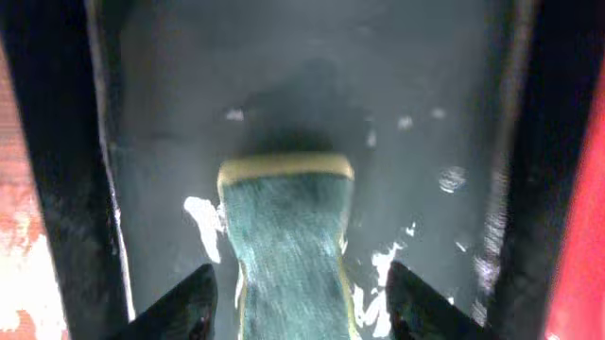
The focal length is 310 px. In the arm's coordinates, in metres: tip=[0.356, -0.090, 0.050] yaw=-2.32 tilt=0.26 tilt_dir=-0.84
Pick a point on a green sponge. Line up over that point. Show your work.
Green sponge: at (288, 246)
Going straight down, the gripper lands at: (300, 248)
Offset right in the picture ≈ -0.004 m
Offset up in the picture ≈ 0.000 m
Picture right, in the arm's axes = (cos(yaw), sin(yaw)) = (cos(-2.32), sin(-2.32)) = (-0.681, -0.732)
Picture up, in the arm's axes = (-sin(yaw), cos(yaw)) = (0.732, -0.681)
Move = offset right · picture right + offset up · picture up = -0.004 · (-0.681, -0.732) + 0.000 · (0.732, -0.681) = (0.003, 0.003) m
New position = tip + move = (0.356, -0.090) + (0.003, 0.003) = (0.359, -0.087) m
Length of the move = √(0.003² + 0.003²) = 0.004 m
Lined up already (within 0.02 m)? 0.004 < 0.02, so yes
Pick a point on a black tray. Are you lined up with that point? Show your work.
Black tray: at (285, 76)
Going straight down, the gripper lands at: (300, 248)
Offset right in the picture ≈ -0.006 m
Offset up in the picture ≈ 0.065 m
Picture right, in the arm's axes = (cos(yaw), sin(yaw)) = (cos(-2.32), sin(-2.32)) = (-0.681, -0.732)
Picture up, in the arm's axes = (-sin(yaw), cos(yaw)) = (0.732, -0.681)
Move = offset right · picture right + offset up · picture up = -0.006 · (-0.681, -0.732) + 0.065 · (0.732, -0.681) = (0.052, -0.040) m
New position = tip + move = (0.356, -0.090) + (0.052, -0.040) = (0.408, -0.130) m
Length of the move = √(0.052² + (-0.040)²) = 0.066 m
Lined up (within 0.02 m)? 0.066 ≥ 0.02, so no
